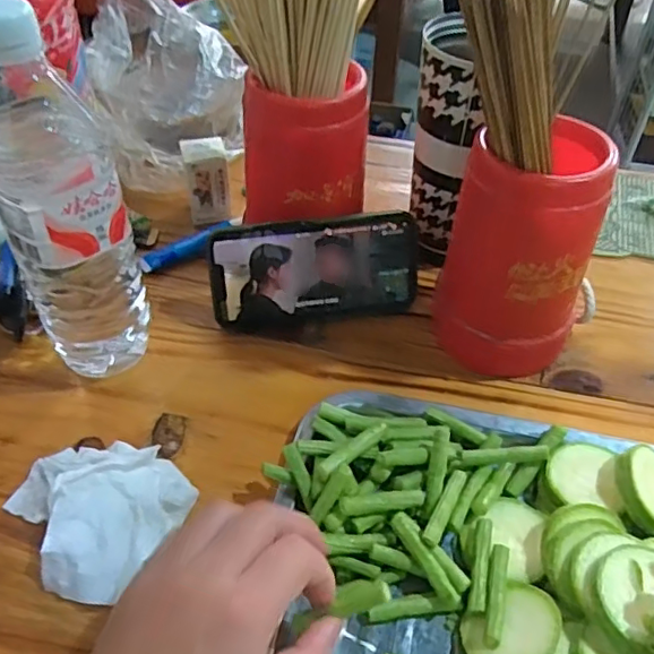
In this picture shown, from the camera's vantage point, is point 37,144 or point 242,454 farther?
point 242,454

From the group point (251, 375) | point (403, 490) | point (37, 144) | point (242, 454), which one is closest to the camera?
point (37, 144)

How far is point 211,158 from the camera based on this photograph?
0.51 metres

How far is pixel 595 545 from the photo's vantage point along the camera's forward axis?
320mm

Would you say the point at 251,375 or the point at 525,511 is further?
the point at 251,375

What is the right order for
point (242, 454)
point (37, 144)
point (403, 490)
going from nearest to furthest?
point (37, 144) < point (403, 490) < point (242, 454)

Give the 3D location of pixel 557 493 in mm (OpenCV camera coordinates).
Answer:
(128, 93, 357)

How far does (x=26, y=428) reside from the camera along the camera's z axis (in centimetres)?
41.1

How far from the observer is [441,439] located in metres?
0.36

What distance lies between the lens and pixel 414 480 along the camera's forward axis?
362 mm

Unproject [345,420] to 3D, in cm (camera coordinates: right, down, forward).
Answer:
(1.1, 5.6, 38.5)

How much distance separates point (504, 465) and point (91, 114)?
0.30 metres

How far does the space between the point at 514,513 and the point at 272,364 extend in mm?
184

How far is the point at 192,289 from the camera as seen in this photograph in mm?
503

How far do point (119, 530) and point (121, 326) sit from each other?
0.13m

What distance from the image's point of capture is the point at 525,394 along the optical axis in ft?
1.42

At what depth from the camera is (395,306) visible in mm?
475

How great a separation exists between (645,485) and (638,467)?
10mm

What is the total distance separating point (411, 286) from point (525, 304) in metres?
0.10

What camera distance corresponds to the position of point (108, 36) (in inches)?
22.21

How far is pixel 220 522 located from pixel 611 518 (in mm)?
209

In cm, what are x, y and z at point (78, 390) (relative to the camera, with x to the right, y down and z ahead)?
(-16.6, 4.3, 42.8)
